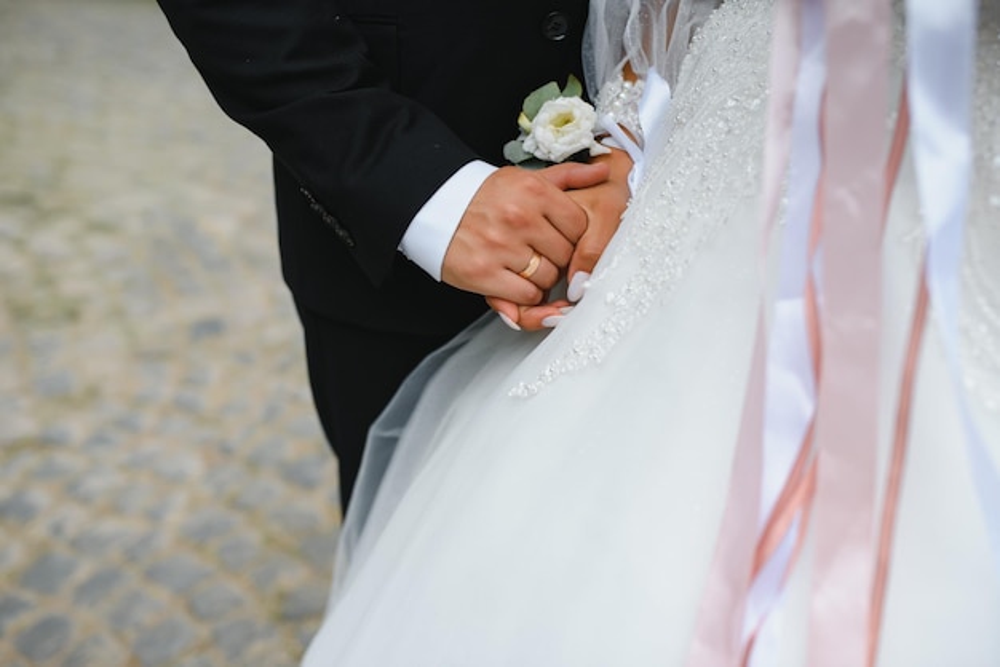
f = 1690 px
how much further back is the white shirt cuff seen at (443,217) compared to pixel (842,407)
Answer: 23.2 cm
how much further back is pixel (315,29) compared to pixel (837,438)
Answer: 24.4 cm
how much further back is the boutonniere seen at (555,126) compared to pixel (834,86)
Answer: 24.3 cm
